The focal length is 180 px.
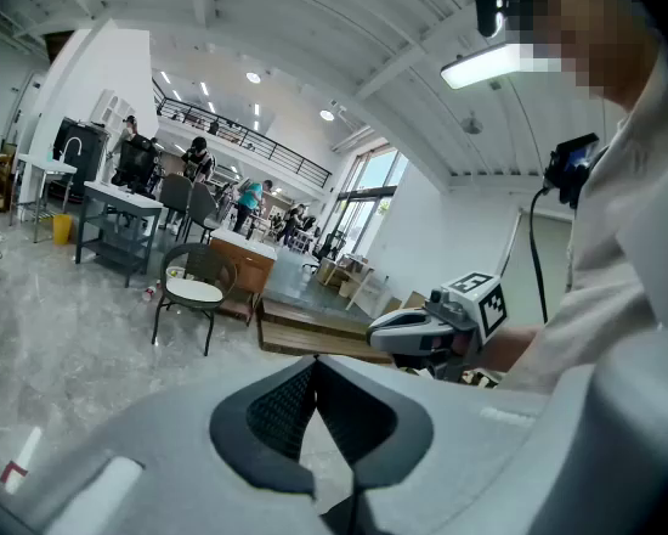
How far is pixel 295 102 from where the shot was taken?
18.147 ft

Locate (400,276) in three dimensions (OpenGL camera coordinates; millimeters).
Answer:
(1117, -154, -3030)

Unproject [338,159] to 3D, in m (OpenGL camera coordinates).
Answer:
(0.228, 4.488, -7.022)

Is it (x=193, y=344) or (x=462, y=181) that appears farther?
(x=462, y=181)

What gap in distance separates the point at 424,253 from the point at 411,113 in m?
1.961

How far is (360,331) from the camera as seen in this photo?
243.4cm

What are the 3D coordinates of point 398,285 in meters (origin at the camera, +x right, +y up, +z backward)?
(1.084, -0.293, -2.993)

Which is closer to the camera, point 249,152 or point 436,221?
point 436,221

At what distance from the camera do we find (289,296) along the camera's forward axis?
2261 millimetres

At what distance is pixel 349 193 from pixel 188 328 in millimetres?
5805

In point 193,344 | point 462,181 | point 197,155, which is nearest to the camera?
point 193,344

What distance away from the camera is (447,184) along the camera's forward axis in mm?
2538

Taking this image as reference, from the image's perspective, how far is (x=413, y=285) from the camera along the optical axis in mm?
2758

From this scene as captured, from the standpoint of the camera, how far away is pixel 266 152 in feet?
19.912

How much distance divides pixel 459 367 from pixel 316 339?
187.8 centimetres

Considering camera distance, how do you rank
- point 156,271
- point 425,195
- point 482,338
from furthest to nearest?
point 425,195 > point 156,271 > point 482,338

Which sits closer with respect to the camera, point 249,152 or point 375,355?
point 375,355

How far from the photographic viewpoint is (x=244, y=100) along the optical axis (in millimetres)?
5053

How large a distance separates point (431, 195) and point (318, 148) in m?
5.622

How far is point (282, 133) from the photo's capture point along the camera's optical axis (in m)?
5.975

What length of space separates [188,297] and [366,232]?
424.3cm

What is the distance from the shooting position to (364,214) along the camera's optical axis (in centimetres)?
495.0

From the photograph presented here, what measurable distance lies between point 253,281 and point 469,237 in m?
2.691
